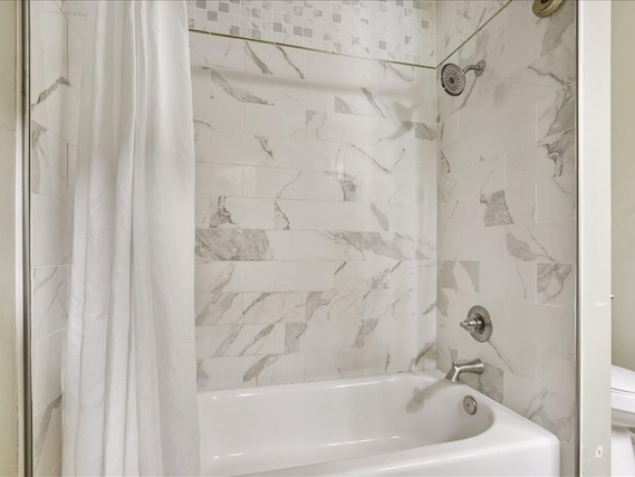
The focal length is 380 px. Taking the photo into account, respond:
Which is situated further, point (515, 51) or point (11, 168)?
point (515, 51)

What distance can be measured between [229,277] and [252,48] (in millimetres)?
935

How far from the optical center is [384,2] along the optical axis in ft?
5.66

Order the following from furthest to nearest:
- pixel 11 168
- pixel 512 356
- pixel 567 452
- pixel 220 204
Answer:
1. pixel 220 204
2. pixel 512 356
3. pixel 567 452
4. pixel 11 168

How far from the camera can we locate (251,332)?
5.13ft

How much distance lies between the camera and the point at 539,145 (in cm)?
119

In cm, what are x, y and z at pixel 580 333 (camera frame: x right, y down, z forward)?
(72, 26, 103)

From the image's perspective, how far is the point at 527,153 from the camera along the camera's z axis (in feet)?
4.08

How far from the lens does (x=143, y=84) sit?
715 mm

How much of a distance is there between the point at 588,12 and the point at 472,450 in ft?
3.96

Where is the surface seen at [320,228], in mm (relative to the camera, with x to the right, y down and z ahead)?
(15, -43, 1628)

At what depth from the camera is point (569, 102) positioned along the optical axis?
1080 millimetres

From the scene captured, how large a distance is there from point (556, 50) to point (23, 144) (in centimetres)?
137

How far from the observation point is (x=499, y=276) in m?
1.37

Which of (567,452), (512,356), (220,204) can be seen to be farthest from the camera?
(220,204)

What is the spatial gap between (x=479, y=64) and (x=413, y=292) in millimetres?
973

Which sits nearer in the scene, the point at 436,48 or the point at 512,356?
the point at 512,356

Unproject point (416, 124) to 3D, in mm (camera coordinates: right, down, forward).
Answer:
(454, -520, 1751)

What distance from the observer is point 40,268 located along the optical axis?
0.75 m

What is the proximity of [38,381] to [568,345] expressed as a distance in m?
1.28

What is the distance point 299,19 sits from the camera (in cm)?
162

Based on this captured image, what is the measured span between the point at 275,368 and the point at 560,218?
1.17 metres

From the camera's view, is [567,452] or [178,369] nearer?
[178,369]
